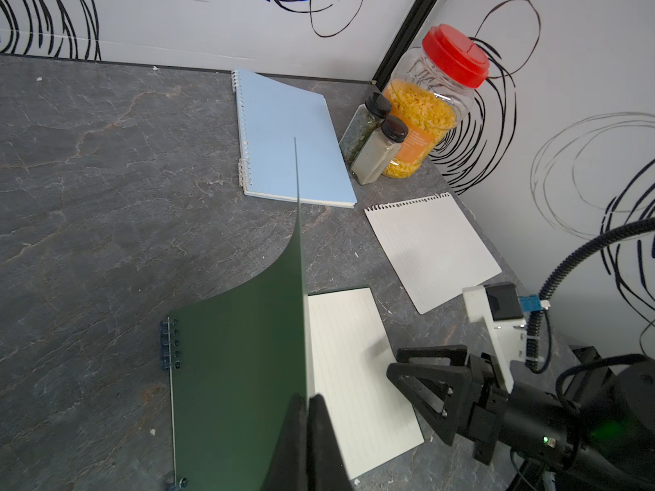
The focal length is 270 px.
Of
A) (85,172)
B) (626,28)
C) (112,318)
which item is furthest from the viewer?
(626,28)

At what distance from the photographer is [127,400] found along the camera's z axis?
0.733 ft

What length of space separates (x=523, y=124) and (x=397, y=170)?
0.27 m

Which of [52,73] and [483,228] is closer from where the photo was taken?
[52,73]

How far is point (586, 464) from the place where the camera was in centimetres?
23.9

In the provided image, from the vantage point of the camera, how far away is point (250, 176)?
391mm

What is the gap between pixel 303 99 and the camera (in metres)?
0.54

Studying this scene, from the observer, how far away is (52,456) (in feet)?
0.62

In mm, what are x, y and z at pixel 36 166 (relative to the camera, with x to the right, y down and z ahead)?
(-316, -80, 276)

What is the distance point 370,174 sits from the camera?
0.49m

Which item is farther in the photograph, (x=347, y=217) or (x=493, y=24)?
(x=493, y=24)

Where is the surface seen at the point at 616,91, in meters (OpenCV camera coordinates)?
(0.450, -0.226, 0.467)

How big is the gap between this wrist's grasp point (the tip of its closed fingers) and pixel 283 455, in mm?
29

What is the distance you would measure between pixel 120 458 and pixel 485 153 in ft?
2.44

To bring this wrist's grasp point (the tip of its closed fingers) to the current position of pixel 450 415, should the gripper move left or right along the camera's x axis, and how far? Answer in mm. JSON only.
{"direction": "right", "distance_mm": 120}

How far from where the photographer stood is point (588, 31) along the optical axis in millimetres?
475

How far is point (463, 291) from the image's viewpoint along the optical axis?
0.29 metres

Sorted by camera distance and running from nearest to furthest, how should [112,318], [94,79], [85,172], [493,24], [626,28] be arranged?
1. [112,318]
2. [85,172]
3. [94,79]
4. [626,28]
5. [493,24]

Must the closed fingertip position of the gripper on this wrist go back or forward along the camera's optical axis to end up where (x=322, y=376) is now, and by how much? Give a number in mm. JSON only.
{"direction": "forward", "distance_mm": 215}

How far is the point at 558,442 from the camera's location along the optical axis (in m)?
0.25

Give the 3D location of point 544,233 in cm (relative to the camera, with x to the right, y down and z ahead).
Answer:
(42.8, -2.2, 58.0)

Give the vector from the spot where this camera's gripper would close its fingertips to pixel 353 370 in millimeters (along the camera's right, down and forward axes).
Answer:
(36, 87, 233)

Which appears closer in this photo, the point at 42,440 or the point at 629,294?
the point at 42,440

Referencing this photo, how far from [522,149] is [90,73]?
749mm

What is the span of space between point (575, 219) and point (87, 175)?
2.519ft

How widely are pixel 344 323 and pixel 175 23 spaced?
50.8 centimetres

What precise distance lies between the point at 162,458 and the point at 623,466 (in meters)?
0.35
